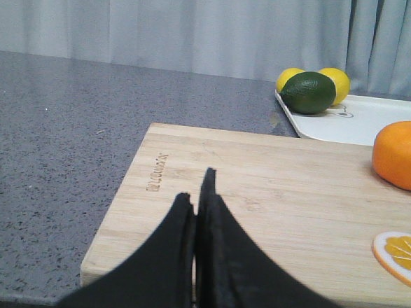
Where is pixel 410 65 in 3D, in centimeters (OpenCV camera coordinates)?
(44.9, -19.4, 75.6)

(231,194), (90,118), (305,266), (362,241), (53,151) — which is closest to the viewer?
(305,266)

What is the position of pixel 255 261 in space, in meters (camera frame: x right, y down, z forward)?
(0.011, 0.024, 0.079)

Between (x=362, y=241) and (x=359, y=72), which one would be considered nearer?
(x=362, y=241)

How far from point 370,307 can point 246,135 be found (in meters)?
0.23

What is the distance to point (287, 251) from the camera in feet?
0.72

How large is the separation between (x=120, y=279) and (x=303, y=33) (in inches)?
29.68

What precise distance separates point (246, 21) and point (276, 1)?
0.07 metres

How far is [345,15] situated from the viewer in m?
0.69

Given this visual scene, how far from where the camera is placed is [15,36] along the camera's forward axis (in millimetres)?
728

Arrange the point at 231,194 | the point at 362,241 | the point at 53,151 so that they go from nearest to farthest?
the point at 362,241 < the point at 231,194 < the point at 53,151

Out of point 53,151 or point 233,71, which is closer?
point 53,151

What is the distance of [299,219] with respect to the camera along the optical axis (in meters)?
0.25

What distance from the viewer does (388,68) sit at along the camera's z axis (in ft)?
2.49

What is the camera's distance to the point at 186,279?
0.268ft

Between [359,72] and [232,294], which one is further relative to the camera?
[359,72]

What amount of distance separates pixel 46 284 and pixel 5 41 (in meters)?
0.71

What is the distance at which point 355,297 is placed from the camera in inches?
7.60

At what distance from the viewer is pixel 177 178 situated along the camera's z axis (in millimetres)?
288

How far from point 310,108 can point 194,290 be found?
1.531ft

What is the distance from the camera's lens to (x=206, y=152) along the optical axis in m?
0.34

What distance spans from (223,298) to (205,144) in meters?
0.29

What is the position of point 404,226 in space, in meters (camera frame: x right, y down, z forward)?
(0.148, 0.054, 0.262)
